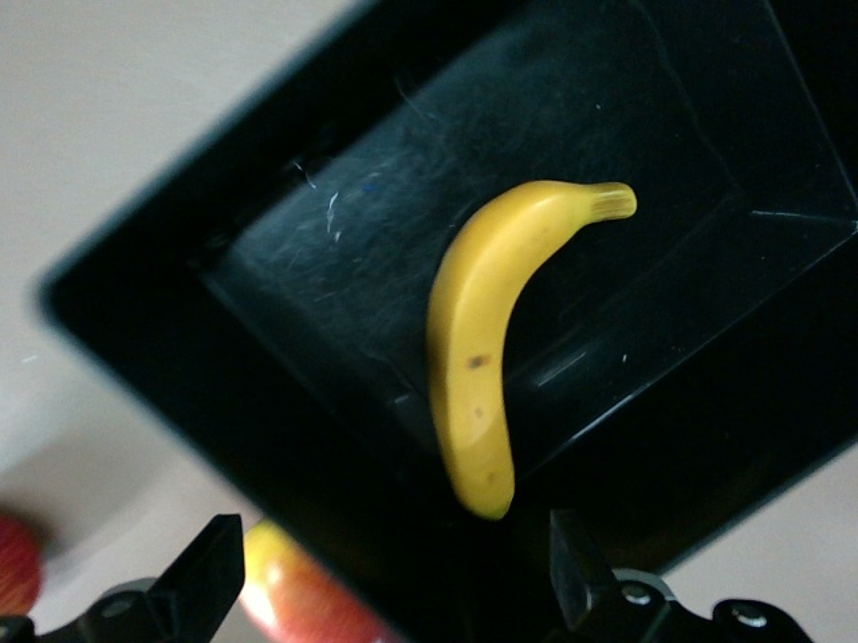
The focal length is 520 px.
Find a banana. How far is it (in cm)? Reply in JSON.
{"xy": [523, 227], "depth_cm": 23.6}
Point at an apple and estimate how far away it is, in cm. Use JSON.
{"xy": [290, 596], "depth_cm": 26.7}
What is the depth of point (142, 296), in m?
0.207
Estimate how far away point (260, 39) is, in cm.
23.5
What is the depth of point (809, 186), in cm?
28.1
